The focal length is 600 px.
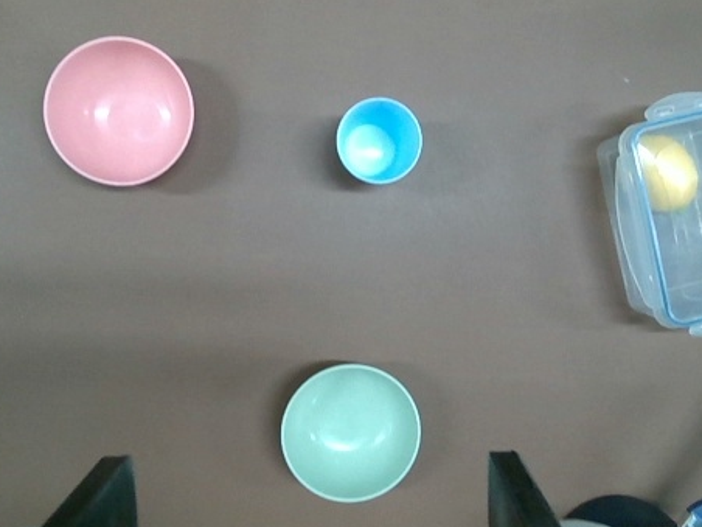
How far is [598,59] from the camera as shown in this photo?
624 mm

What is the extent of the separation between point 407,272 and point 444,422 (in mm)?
165

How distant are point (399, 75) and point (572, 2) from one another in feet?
0.65

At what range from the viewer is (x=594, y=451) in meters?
0.66

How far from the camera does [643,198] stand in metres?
0.57

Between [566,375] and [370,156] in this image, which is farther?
[566,375]

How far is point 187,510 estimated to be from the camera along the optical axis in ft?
2.07

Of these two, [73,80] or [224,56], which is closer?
[73,80]

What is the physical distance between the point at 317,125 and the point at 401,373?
10.74 inches

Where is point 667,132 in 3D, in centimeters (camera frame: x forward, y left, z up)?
(59.4, -31.7, 13.1)

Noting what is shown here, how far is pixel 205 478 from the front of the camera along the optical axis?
630mm

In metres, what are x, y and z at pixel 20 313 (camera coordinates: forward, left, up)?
(0.601, 0.330, -0.049)

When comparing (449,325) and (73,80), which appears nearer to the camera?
(73,80)

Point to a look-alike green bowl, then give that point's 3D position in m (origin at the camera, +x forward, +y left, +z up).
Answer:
(350, 434), at (0.631, 0.001, -0.177)

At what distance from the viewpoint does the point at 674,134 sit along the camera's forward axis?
59.9cm

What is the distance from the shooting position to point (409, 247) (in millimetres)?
626

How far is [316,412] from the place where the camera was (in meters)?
0.62

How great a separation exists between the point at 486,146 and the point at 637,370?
0.29 metres
